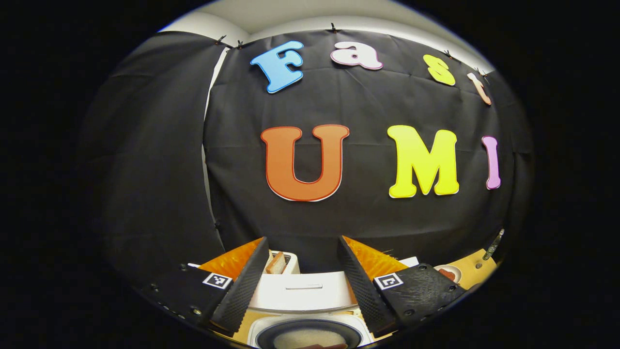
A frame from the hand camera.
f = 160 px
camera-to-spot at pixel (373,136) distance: 52 cm.
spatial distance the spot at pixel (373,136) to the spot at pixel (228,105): 64 cm.
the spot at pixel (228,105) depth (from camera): 56 cm.
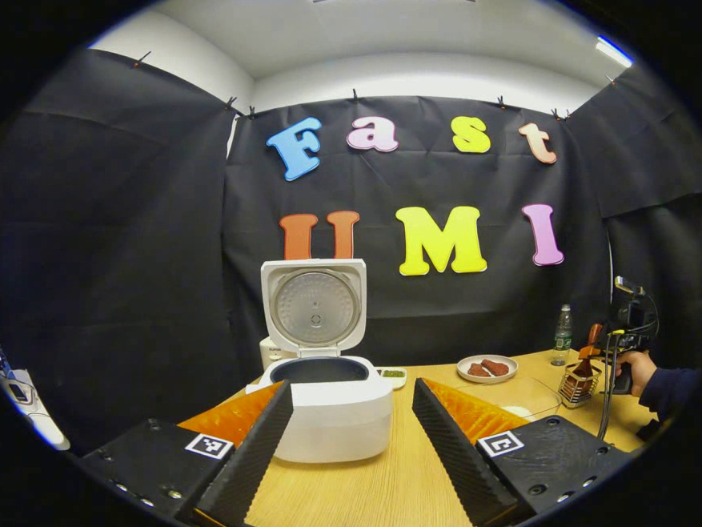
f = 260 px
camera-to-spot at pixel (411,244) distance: 101 cm.
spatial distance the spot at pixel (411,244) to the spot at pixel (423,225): 11 cm.
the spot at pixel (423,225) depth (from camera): 102 cm.
